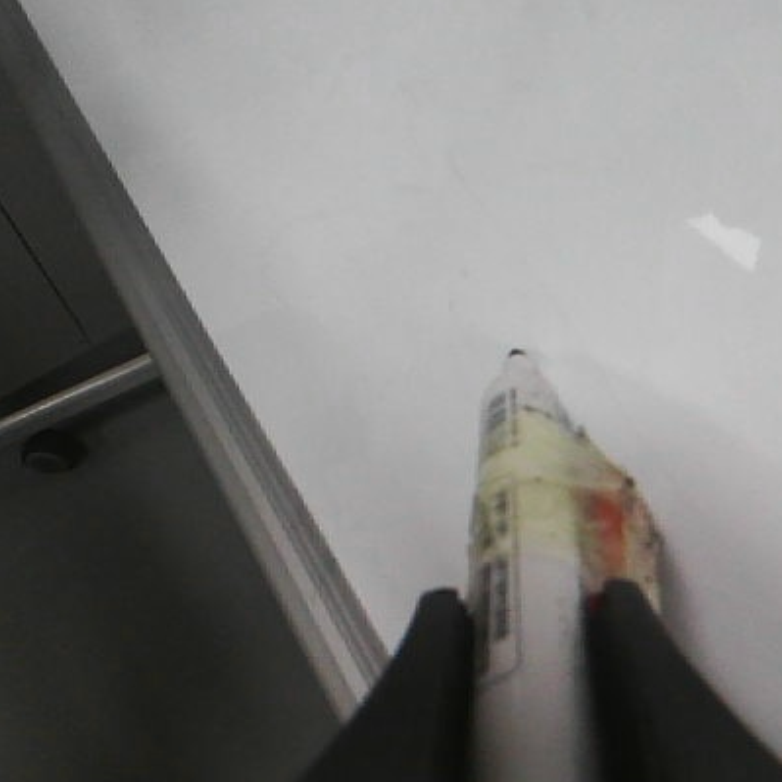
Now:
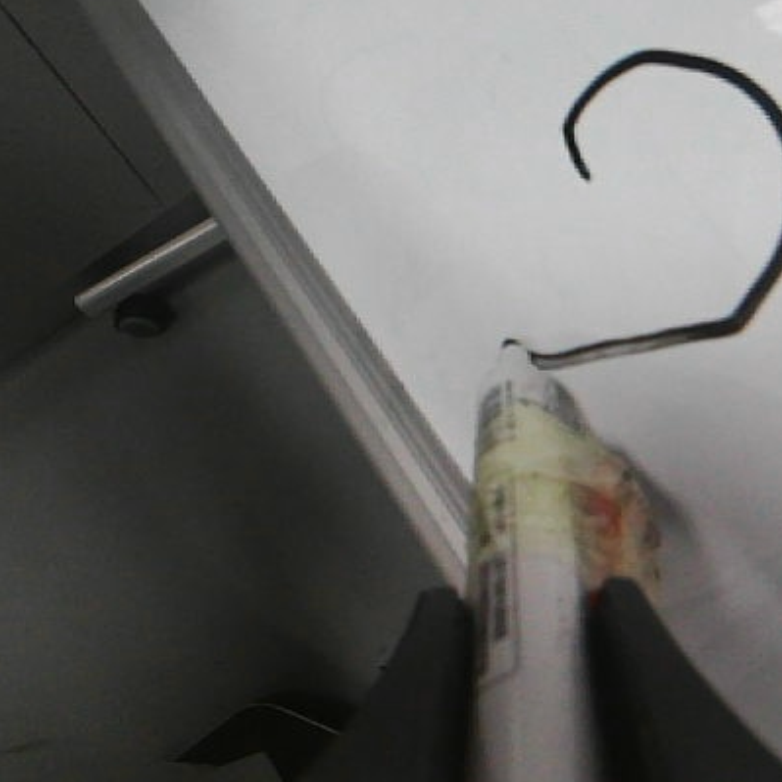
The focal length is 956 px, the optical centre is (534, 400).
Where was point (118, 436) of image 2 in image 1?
[8, 574]
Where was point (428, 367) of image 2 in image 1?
[346, 516]
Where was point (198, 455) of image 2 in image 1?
[92, 599]
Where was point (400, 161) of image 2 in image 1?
[337, 326]
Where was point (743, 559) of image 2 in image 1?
hidden
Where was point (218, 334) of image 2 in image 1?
[129, 473]
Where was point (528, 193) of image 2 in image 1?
[452, 363]
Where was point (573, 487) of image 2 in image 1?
moved
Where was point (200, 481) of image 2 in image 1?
[90, 627]
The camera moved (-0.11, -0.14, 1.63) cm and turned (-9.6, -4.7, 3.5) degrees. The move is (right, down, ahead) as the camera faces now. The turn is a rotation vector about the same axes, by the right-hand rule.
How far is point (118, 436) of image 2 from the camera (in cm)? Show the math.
Same point in image 1: (8, 574)
Lens distortion: small
Corrected for the turn = (8, 574) rotated by (9.6, 4.7, -3.5) degrees = (120, 436)
Shift in x = 120 − 118 = 2 px, too small to triangulate
Depth ≈ 130.0 cm
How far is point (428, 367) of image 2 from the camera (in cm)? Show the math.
Same point in image 1: (346, 516)
Lens distortion: small
Corrected for the turn = (346, 516) rotated by (9.6, 4.7, -3.5) degrees = (430, 363)
Shift in y = 363 − 367 = -4 px, too small to triangulate
Depth ≈ 20.9 cm
